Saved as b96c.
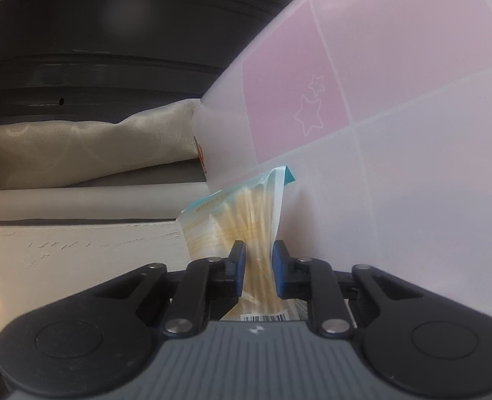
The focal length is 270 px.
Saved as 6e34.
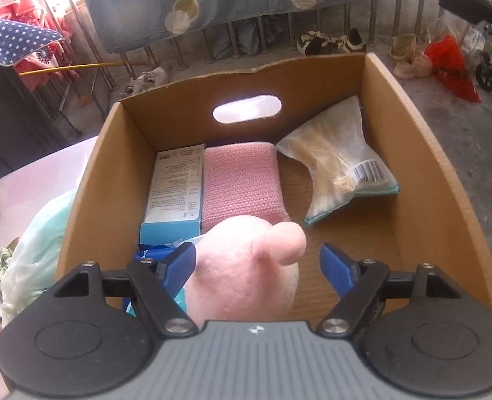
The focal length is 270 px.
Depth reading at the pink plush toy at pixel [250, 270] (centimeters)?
12.3

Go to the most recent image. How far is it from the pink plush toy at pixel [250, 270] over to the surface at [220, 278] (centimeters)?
1.5

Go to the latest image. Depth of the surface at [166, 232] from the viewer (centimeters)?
27.5

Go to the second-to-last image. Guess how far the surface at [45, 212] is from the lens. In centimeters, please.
24.3

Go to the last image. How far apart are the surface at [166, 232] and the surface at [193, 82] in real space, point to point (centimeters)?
16.4

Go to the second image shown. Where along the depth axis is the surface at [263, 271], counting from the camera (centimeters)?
12.3

